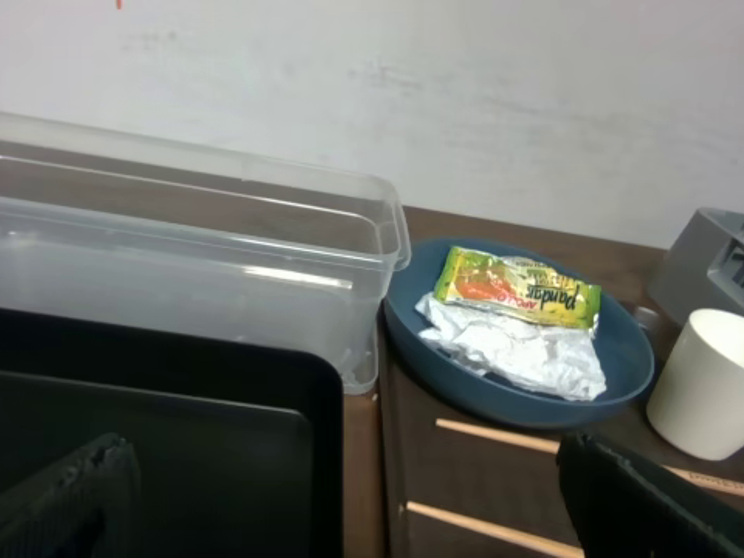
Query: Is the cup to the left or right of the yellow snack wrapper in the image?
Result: right
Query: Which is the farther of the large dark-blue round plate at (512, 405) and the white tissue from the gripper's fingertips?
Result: the white tissue
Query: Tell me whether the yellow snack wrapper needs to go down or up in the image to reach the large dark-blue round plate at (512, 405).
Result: down
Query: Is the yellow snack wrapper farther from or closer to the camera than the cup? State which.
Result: farther
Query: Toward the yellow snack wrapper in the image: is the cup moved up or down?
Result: up
